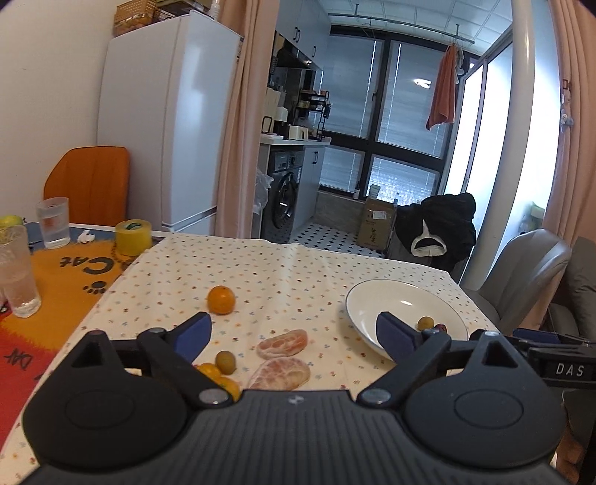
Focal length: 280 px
Going by the photo, to move the small orange fruit located at x=220, y=299 to where the white plate located at x=408, y=302 is, would you go right or left?
right
Quick check: is the small orange fruit located at x=220, y=299 less than 7 cm wide? (yes/no)
yes
